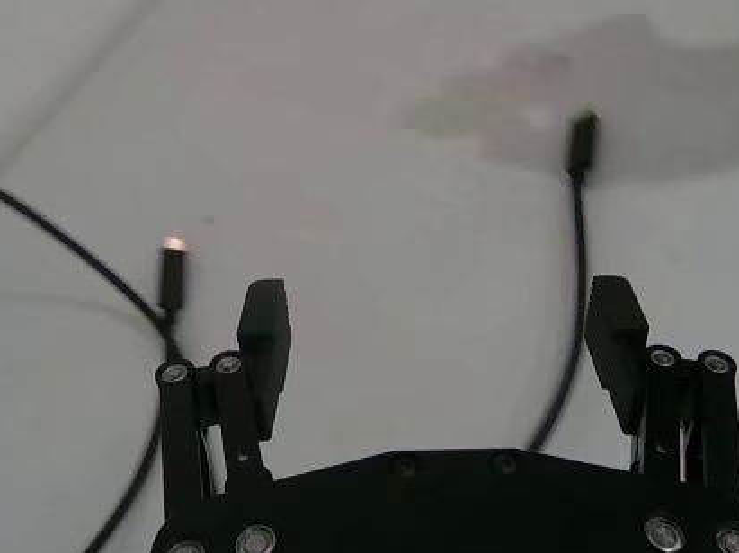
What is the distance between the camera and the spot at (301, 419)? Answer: 28 centimeters
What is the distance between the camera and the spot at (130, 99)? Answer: 44 centimeters
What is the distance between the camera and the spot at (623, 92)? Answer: 35 centimeters
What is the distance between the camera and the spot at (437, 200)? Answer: 33 centimeters
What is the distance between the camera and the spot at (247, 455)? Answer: 13 centimeters
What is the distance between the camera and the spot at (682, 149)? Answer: 32 centimeters
